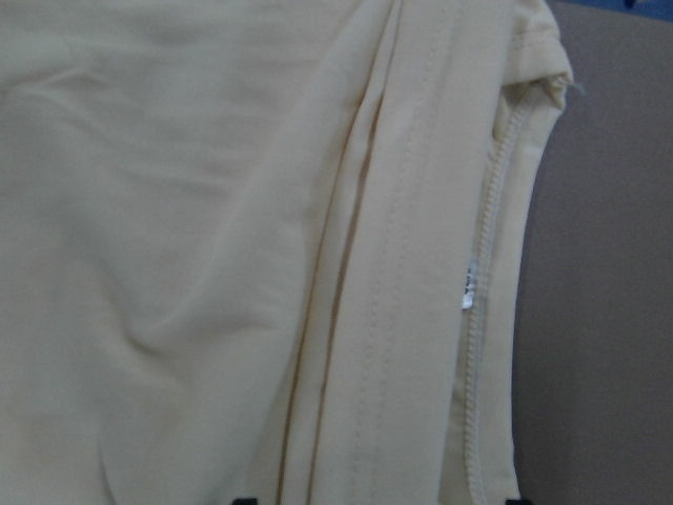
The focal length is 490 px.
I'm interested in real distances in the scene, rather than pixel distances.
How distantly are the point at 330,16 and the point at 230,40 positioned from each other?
3.9 cm

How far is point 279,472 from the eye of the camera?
0.527 feet

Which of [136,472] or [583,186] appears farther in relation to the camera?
[583,186]

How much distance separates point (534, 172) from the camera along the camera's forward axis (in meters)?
0.183

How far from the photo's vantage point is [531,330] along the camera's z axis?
17.6 cm

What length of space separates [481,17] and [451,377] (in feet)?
0.440

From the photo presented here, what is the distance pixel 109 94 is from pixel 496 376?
17.1 cm

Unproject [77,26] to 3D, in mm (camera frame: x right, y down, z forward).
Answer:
(-94, -81, 175)

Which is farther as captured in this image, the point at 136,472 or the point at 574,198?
the point at 574,198

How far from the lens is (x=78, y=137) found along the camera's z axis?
175 mm

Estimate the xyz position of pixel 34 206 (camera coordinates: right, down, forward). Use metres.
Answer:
(-0.107, -0.016, 0.171)

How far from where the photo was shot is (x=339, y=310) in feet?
0.552

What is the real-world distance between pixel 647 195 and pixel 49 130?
0.730 feet

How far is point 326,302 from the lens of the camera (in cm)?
17.0

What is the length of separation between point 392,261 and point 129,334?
0.093 meters

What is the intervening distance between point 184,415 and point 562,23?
20.6 cm

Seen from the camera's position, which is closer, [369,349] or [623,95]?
[369,349]

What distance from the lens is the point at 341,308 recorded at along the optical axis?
16.8cm

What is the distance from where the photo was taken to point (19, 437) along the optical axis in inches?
6.26

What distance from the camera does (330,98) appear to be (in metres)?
0.178

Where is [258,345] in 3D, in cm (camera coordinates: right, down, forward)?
(-2.7, 3.2, 16.5)
